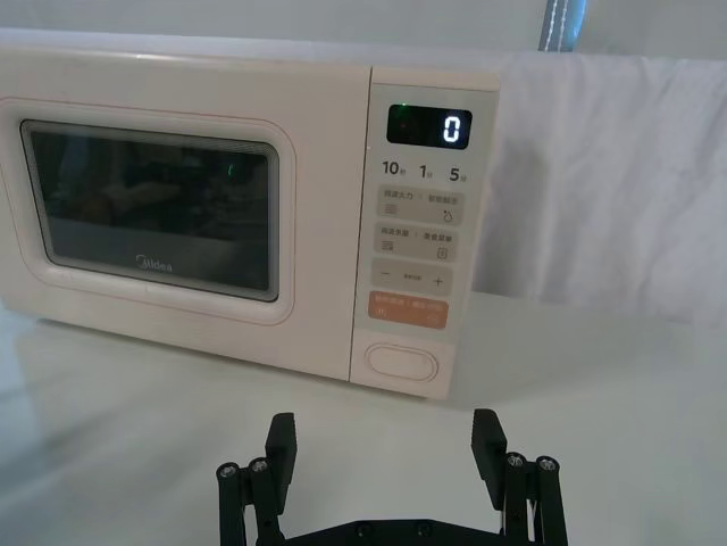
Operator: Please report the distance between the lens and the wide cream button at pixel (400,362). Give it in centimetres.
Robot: It's roughly 35.1cm from the lens.
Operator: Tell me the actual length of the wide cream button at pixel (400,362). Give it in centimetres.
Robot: It's 5.7cm long.
